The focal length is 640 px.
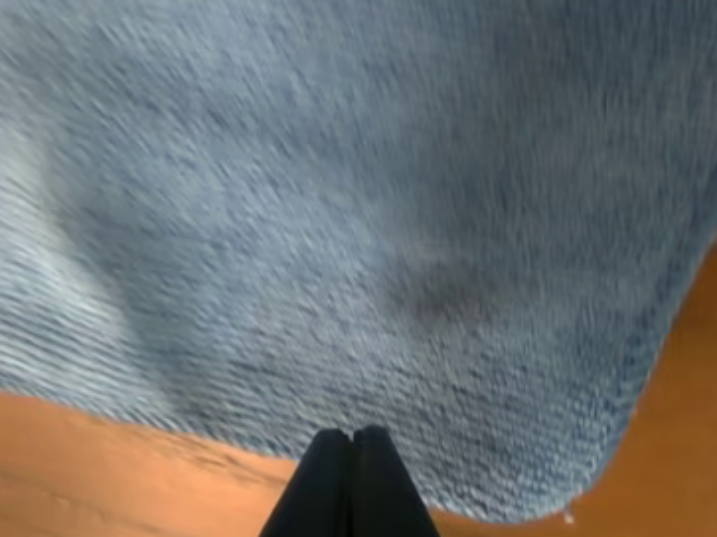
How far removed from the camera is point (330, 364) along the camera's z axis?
0.122 metres

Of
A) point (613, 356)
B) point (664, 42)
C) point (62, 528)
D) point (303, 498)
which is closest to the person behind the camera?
point (303, 498)

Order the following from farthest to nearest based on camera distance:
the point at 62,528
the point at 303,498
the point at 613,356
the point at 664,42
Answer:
the point at 62,528 → the point at 613,356 → the point at 664,42 → the point at 303,498

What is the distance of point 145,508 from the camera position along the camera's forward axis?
144mm

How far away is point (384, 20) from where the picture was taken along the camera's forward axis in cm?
9.7

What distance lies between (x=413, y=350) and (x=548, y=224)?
1.31 inches

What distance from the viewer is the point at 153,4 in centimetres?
9.9

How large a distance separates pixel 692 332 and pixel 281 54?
86mm

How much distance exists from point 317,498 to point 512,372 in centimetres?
5.7

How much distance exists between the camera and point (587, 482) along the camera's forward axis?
0.424 feet

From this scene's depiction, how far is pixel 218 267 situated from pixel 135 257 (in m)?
0.015

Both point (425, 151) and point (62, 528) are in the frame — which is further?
point (62, 528)

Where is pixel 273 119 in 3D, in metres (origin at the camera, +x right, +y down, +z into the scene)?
(-0.014, -0.025, 0.105)

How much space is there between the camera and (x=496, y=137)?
0.102 metres

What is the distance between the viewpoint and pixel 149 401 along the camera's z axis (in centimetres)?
13.0

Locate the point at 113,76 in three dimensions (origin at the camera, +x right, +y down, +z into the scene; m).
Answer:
(-0.040, -0.032, 0.104)

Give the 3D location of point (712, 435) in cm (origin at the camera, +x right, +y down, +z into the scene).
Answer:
(6.7, 3.2, 12.4)

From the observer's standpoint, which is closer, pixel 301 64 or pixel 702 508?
pixel 301 64

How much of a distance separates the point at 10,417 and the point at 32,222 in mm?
49

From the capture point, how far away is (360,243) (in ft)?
0.367

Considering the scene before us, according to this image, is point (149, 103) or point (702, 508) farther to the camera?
point (702, 508)

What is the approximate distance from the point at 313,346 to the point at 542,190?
0.164ft

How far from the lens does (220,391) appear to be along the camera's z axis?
0.128 metres
